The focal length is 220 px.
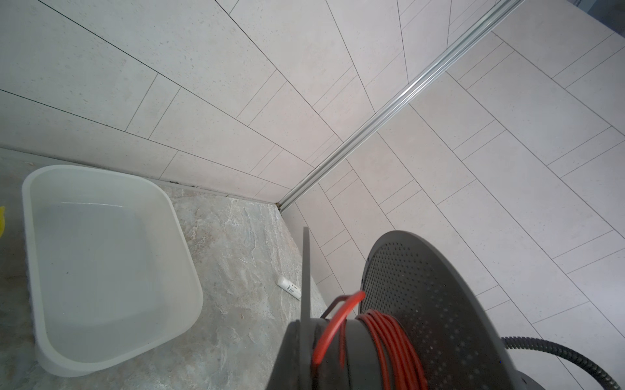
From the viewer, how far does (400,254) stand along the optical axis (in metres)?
0.127

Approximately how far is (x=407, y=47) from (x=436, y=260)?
2.123 ft

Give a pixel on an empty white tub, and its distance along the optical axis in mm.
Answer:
(101, 257), 311 mm

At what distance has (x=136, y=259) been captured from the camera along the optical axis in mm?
345

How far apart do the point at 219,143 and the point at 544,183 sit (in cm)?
80.3

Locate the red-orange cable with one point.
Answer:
(395, 338)

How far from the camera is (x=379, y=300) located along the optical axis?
13.9cm

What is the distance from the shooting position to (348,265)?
0.754 metres

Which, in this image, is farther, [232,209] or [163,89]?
[232,209]

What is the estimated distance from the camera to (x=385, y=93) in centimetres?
66.5

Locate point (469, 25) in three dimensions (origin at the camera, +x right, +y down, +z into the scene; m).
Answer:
(0.466, -0.473, 0.607)

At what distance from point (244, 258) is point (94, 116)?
0.367 meters

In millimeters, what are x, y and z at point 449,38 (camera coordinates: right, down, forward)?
(414, -442, 610)

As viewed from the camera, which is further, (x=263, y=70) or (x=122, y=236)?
(x=263, y=70)

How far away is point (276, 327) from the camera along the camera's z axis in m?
0.488

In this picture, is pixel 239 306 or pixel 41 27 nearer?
pixel 41 27

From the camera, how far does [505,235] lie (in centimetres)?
57.0

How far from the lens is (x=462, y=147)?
2.067ft

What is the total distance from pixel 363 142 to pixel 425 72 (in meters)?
0.256
